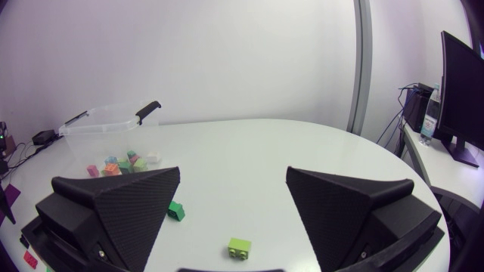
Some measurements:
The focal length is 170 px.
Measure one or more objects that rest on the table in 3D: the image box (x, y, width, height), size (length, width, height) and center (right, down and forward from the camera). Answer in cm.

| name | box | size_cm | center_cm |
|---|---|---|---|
| lime green toy brick | [228, 238, 23, 22] | [3.1, 2.4, 3.2] | [-0.2, 17.7, 22.2] |

